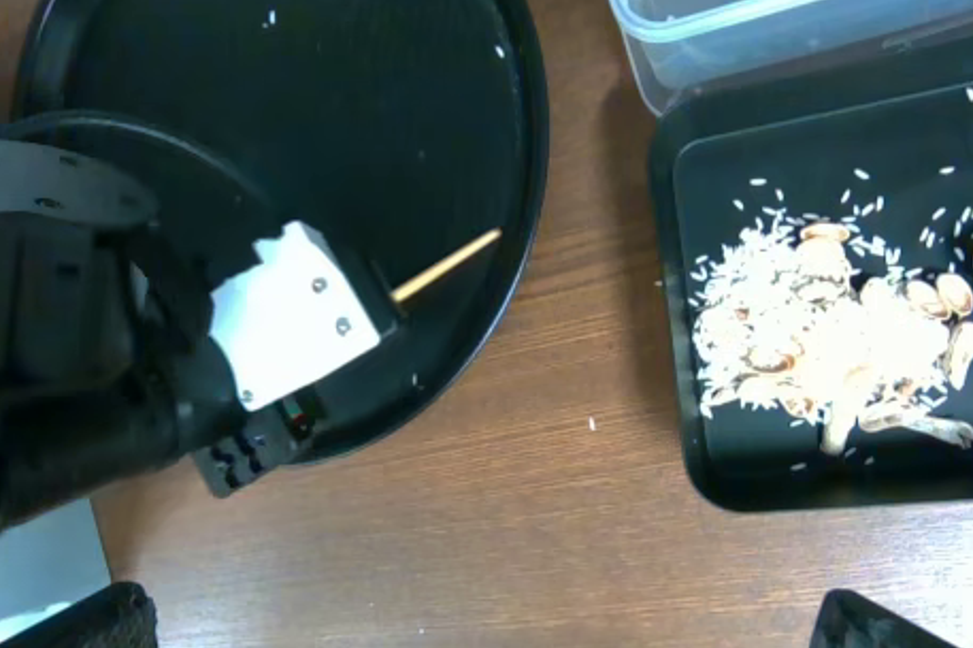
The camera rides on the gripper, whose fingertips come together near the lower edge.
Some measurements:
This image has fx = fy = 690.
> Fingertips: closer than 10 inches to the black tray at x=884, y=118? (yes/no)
No.
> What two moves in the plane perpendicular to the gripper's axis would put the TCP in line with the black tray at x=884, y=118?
Right 7.3 inches, then up 1.8 inches.
